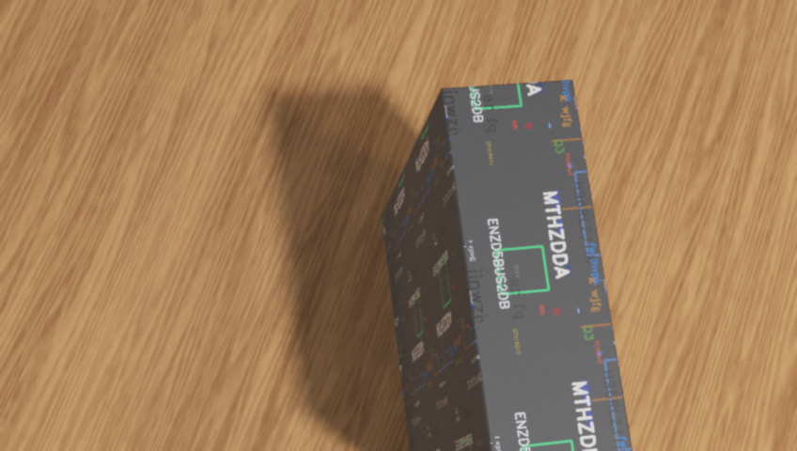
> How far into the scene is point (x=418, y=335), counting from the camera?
66.0 centimeters
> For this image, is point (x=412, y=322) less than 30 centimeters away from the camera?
no
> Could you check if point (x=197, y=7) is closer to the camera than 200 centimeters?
yes
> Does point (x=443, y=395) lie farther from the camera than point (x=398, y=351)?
no
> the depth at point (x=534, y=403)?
51.9 centimeters
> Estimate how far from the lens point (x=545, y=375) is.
52.3 centimeters
